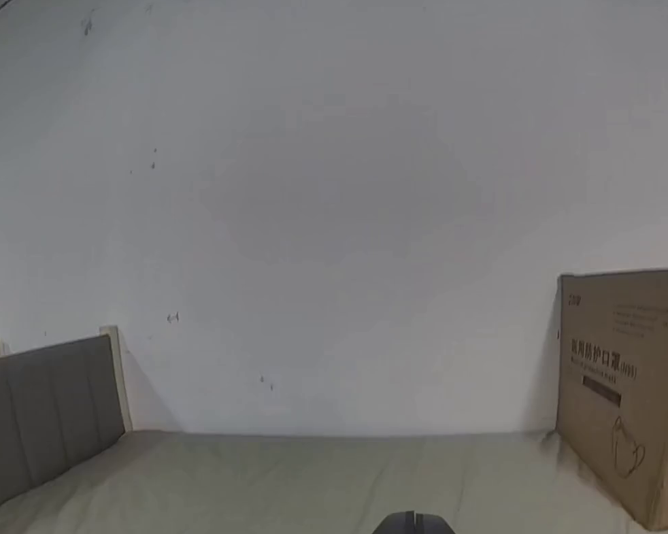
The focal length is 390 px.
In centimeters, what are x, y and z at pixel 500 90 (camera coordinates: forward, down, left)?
(109.2, -58.4, -48.7)

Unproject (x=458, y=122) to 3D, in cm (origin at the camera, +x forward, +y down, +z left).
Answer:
(111.6, -45.7, -35.6)

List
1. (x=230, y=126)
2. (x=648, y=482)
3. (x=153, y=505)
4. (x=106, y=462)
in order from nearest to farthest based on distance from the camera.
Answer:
(x=648, y=482), (x=153, y=505), (x=106, y=462), (x=230, y=126)

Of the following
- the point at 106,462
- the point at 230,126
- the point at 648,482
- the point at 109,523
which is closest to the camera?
the point at 648,482

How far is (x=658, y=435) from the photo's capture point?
1.526ft

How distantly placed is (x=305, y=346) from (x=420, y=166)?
25.32 inches

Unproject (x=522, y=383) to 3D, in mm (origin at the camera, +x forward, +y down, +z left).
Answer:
(1032, 338, -565)

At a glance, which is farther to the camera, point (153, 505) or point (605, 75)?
point (605, 75)

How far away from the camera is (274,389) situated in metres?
1.19

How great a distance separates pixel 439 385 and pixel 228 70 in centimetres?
129.2

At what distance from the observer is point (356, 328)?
1.14 m

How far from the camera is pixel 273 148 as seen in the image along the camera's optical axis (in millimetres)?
1231

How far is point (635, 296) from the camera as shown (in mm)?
605

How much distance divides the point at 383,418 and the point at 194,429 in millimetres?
674

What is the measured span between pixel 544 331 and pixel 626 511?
1.994 feet

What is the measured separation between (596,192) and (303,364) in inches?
41.74

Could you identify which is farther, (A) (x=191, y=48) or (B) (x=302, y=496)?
(A) (x=191, y=48)

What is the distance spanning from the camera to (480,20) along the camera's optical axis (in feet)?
3.67

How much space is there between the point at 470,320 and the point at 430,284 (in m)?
0.16

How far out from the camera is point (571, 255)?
101.9cm

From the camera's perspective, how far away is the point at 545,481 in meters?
0.68

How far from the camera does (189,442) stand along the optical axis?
43.76 inches

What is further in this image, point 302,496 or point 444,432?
point 444,432
